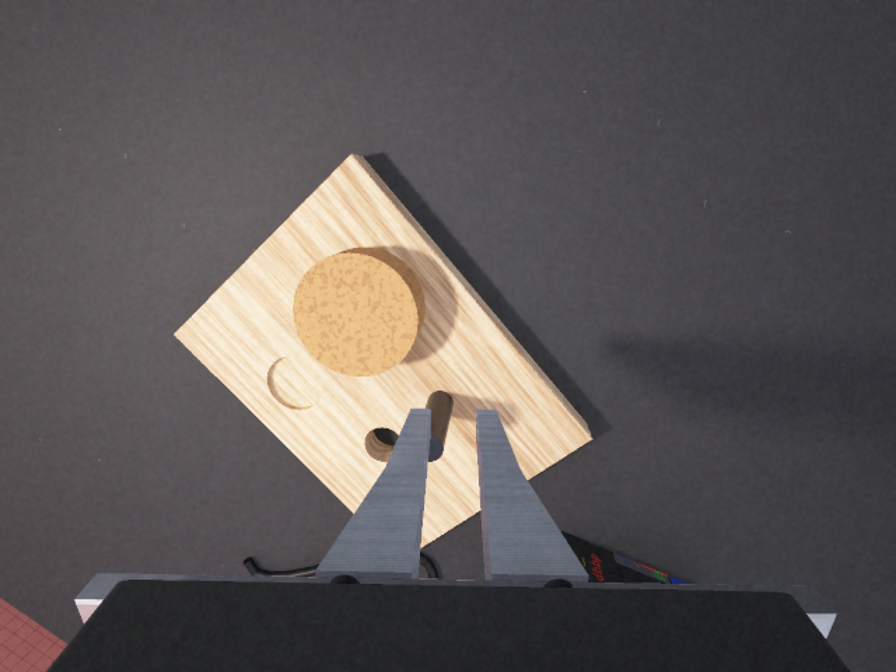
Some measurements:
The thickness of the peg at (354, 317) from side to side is 5.3 cm.
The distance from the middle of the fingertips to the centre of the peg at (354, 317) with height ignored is 4.9 cm.
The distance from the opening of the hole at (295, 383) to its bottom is 0.3 cm.
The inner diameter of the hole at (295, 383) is 2.9 cm.
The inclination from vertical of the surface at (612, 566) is 0 deg.
